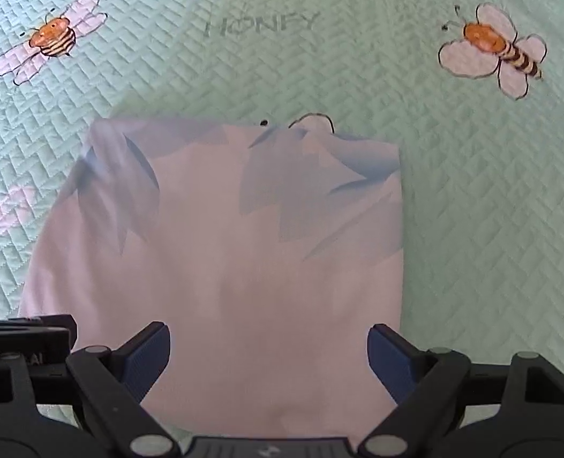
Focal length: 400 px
Need to know the nearer one: the quilt at (511, 207) or the spot at (268, 394). Tell me briefly.
Answer:
The closer one is the spot at (268, 394).
Could you estimate how far the folded pale garment at (227, 271) is from the camera? Give it in millimeters. A rough figure will do. Tell me briefly.
Answer:
I'd say 279 millimeters.
Give the depth of the spot at (432, 202) relative to the camera. Give it in millimeters. A rough figure will do. Tell me briefly.
Answer:
That's 321 millimeters.
Would you say the spot at (425, 383) sits under 180 millimeters away from the camera? Yes or no?
Answer:
Yes.
How big is the depth gap between the spot at (459, 61) and the spot at (384, 229)? Give it in millimeters. A rough figure will do. Tell me briefly.
Answer:
Just about 108 millimeters.
Quick one: depth of the spot at (518, 335)? Give it in millimeters. A rough figure will do. Tell me briefly.
Answer:
The camera is 271 millimeters from the spot at (518, 335).
